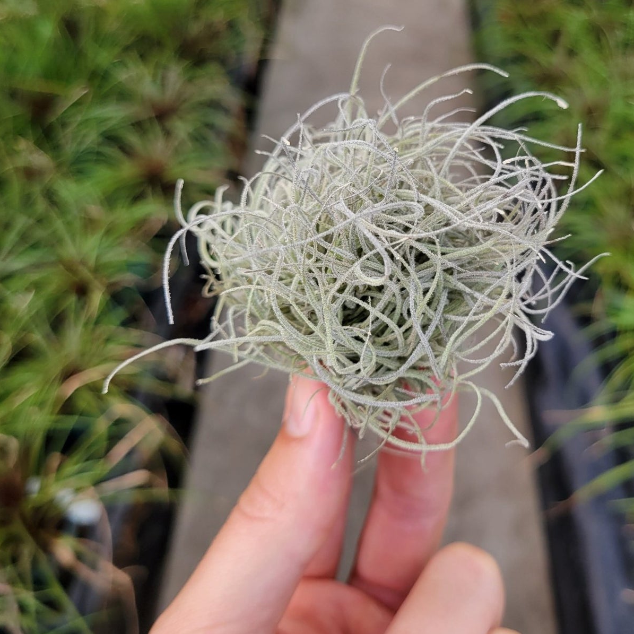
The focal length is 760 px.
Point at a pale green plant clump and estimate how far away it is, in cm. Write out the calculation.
Position in the image: (389, 258)
Endpoints: (128, 359), (561, 213)
Span in pixels = √((561 − 128)² + (359 − 213)²) = 457 px
Actual span ≈ 9.3 cm
Depth = focal length × actual span ÷ span in pixels = 760 × 9.3 ÷ 457 = 15.5 cm
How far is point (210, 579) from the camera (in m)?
0.157
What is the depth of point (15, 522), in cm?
22.0
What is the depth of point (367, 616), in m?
0.208
